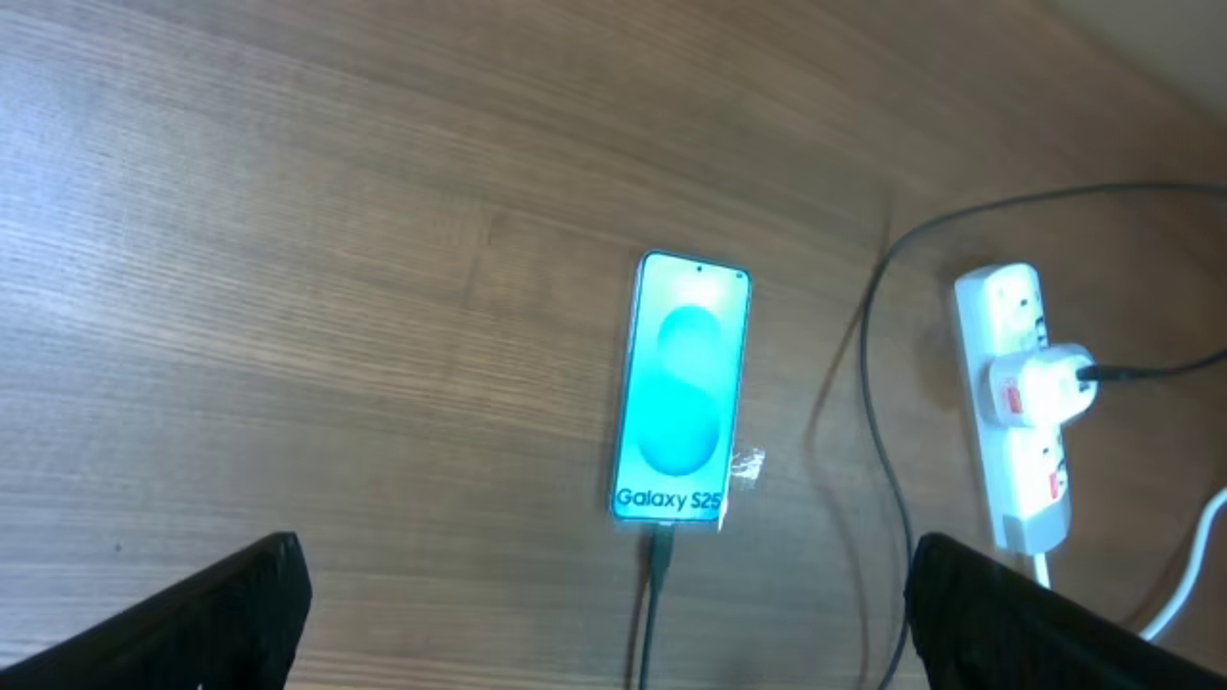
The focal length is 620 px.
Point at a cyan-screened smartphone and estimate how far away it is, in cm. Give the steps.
Position in the image: (693, 294)
Endpoints: (667, 519), (696, 258)
Span in the image = sqrt((696 - 667)^2 + (519 - 258)^2) = 263 px
True span ≈ 14.5 cm
Distance from the camera = focal length * true span / span in the image = 620 * 14.5 / 263 = 34.2 cm
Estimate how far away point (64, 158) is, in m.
0.247
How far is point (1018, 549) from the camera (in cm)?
44.0
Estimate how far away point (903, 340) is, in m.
0.419
